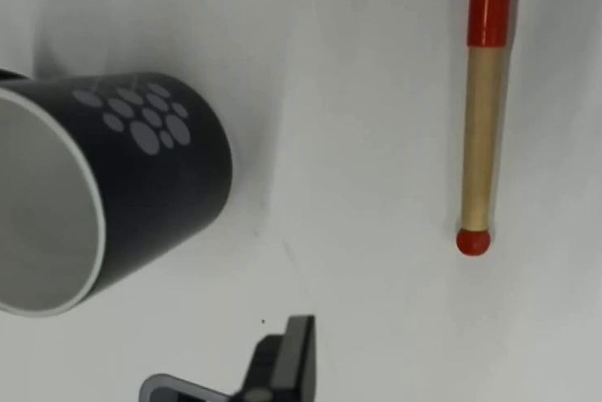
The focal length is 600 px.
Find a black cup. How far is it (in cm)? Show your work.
Location: (127, 185)
Edges: (53, 314), (63, 78)
Size in the image = sqrt((63 - 53)^2 + (314 - 78)^2) = 236 px
True size: about 8.4 cm
Distance = focal length * true size / size in the image = 600 * 8.4 / 236 = 21.4 cm
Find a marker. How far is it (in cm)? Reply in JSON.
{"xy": [484, 111], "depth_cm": 24.0}
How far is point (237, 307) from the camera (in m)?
0.312
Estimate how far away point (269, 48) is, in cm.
26.4
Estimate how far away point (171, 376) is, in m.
0.337
